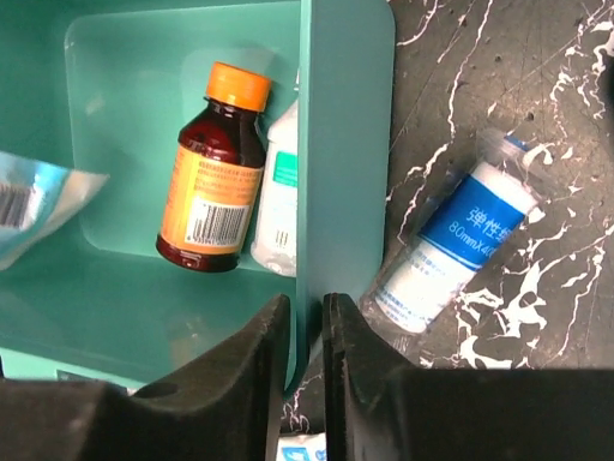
For the next grasp on the white packet at 10,201, shift left or shift right?
left
Which is in closer range of the fingertips, the orange cap at 233,87 or the white bottle at 274,249?
white bottle
How far does the arm still need to advance before the fingertips are even with the white packet at 10,201? Answer in centimeters. Digits only.
5.9
